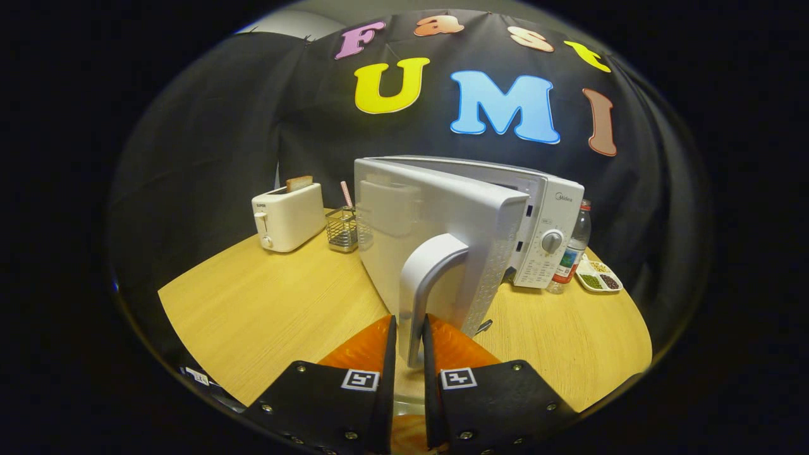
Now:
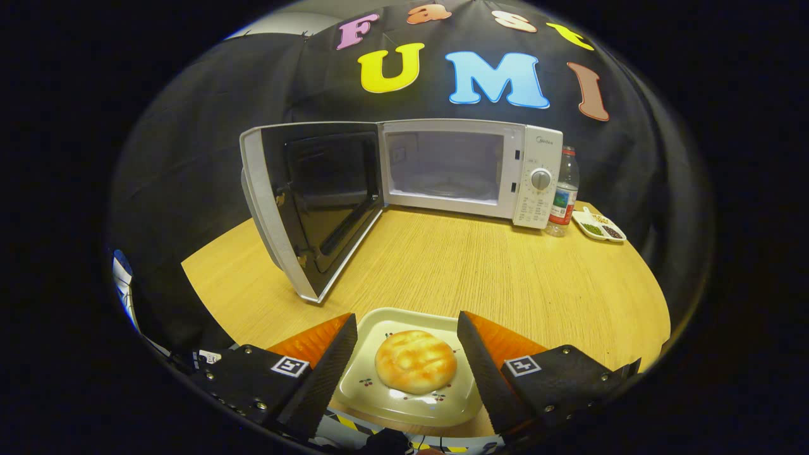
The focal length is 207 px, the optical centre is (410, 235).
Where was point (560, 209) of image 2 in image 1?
[565, 269]
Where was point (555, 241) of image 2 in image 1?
[554, 298]
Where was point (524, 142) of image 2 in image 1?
[541, 198]
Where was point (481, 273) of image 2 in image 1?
hidden
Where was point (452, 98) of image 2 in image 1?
[454, 127]
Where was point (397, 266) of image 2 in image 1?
hidden
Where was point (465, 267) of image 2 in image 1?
hidden
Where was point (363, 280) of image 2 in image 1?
hidden
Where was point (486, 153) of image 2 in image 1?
hidden
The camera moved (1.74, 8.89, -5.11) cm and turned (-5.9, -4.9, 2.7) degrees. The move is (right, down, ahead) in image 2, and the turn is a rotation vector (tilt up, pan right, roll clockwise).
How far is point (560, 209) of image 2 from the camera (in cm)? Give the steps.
In image 1: (565, 269)
Lens distortion: too large to triangulate
Depth ≈ 34.6 cm
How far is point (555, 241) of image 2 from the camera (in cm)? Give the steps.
In image 1: (554, 298)
Lens distortion: too large to triangulate
Depth ≈ 35.6 cm
